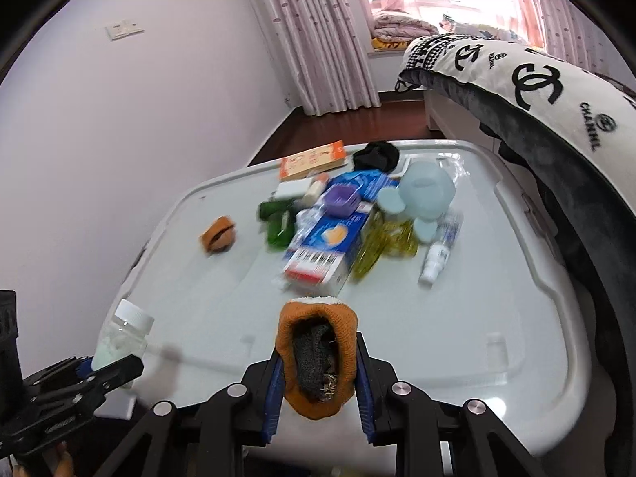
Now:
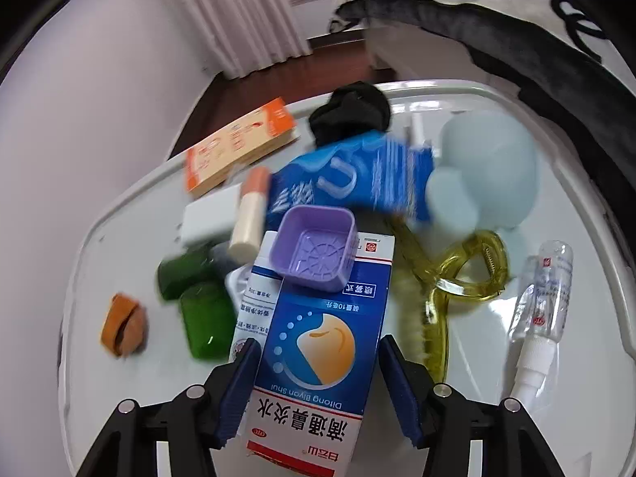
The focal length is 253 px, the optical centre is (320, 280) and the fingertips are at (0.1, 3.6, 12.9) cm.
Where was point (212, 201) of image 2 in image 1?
[296, 183]
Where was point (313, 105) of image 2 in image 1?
[358, 148]
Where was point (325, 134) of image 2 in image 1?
[358, 165]
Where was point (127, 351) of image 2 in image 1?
[217, 248]
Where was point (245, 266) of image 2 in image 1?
[308, 208]
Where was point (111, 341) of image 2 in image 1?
[209, 239]
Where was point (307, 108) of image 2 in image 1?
[355, 150]
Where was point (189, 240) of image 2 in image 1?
[279, 197]
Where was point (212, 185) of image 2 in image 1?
[297, 177]
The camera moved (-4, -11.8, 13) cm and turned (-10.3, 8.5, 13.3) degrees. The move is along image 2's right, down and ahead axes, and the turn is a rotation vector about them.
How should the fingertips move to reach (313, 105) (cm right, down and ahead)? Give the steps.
In image 1: (358, 148)
Lens distortion: too large to triangulate
Depth by eye ~ 20.3 cm
Right of the camera ~ -0.7 cm
Down from the camera ~ -17.1 cm
Offset = (right, down, depth) - fingertips = (-0.7, -17.1, 20.3) - (0.1, 3.6, 12.9) = (-0.8, -20.7, 7.4) cm
If I closed now, would that point be between the fingertips? no
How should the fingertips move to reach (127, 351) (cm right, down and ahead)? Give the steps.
In image 1: (217, 248)
Lens distortion: too large to triangulate
Depth by eye ~ 15.3 cm
Right of the camera ~ -15.5 cm
Down from the camera ~ 5.7 cm
Offset = (right, down, depth) - fingertips = (-15.5, 5.7, 15.3) - (0.1, 3.6, 12.9) = (-15.6, 2.1, 2.4) cm
If I closed now, would that point be between the fingertips? no
